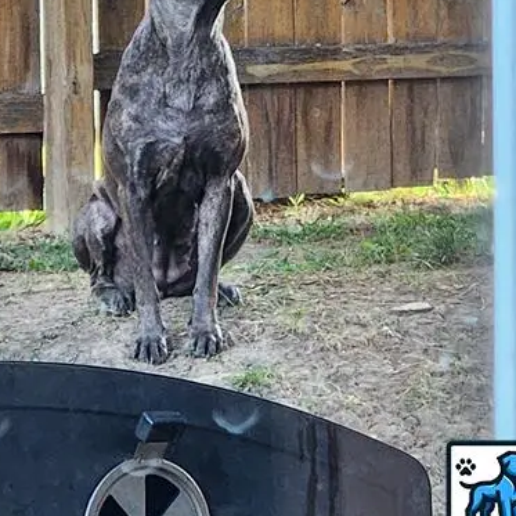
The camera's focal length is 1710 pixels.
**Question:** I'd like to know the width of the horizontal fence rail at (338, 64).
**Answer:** 9 centimetres

